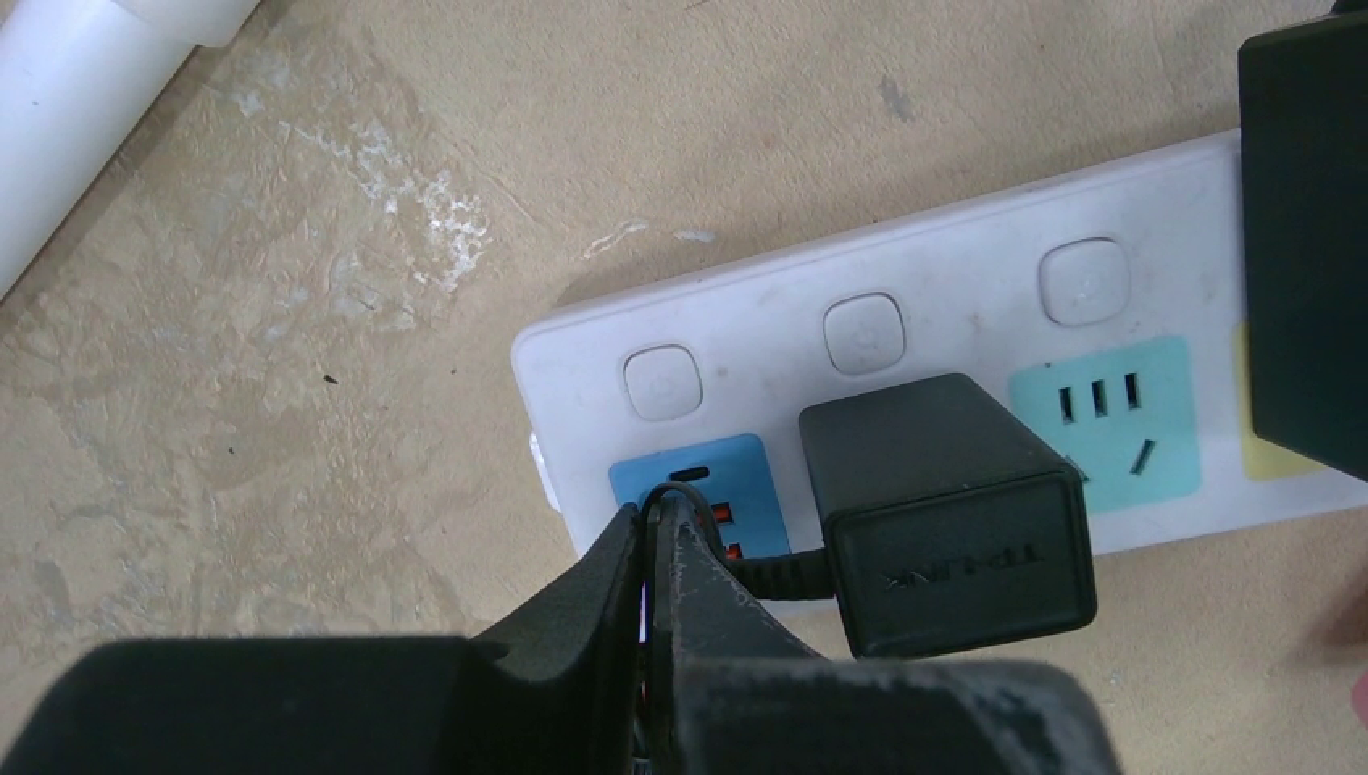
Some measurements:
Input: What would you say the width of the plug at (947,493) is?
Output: 3.6 cm
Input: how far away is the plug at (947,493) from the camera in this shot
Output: 9.6 cm
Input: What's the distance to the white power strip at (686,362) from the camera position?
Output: 13.9 cm
